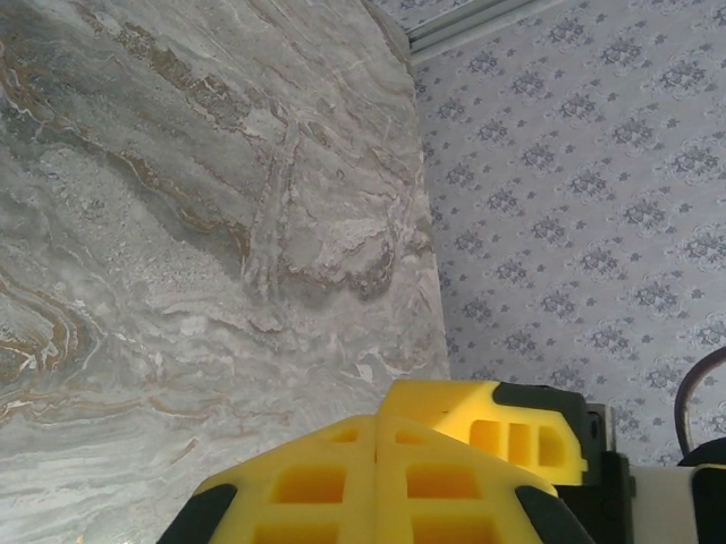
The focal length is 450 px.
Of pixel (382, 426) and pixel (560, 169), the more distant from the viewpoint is pixel (560, 169).
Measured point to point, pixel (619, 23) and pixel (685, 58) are 102 mm apart.
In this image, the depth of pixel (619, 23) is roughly 623 mm.
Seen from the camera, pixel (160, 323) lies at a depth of 320 mm.
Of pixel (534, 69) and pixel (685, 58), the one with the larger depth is pixel (534, 69).
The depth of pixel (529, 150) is 699 mm.
